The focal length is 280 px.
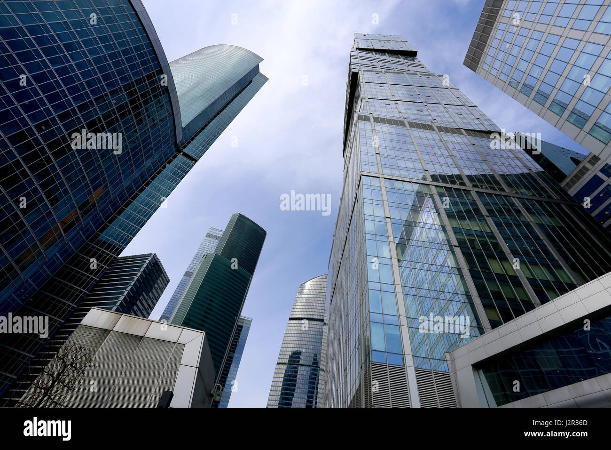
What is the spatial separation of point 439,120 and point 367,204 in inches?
1588

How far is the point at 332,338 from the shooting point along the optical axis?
58094mm

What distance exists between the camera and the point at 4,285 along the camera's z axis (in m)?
30.2

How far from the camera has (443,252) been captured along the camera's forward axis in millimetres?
33625

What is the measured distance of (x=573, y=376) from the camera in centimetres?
1680

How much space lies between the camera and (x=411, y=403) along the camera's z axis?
21.6 m

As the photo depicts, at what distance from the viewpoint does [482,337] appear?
22609 mm

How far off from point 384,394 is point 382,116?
5786 centimetres

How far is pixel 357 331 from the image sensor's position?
3147 centimetres

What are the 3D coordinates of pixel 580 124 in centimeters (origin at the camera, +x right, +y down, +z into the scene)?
(2740, -1004, 2834)

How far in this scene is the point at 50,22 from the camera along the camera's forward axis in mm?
32844

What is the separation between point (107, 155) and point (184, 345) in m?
35.2

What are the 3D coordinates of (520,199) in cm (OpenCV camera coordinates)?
(3387, -396, 4484)

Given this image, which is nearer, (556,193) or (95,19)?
(95,19)

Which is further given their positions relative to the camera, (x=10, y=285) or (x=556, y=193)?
(x=556, y=193)

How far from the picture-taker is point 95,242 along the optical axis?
70938 millimetres

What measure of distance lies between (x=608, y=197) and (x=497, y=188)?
2091 cm

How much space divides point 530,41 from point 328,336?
62.1 metres

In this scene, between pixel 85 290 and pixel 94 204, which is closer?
pixel 94 204

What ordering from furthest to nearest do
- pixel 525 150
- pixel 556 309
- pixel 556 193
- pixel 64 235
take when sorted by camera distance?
pixel 525 150 > pixel 556 193 > pixel 64 235 > pixel 556 309

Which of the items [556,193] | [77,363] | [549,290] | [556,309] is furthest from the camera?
[556,193]

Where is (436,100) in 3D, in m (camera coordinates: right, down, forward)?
(35.56, -33.52, 77.06)

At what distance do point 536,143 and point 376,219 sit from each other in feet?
203
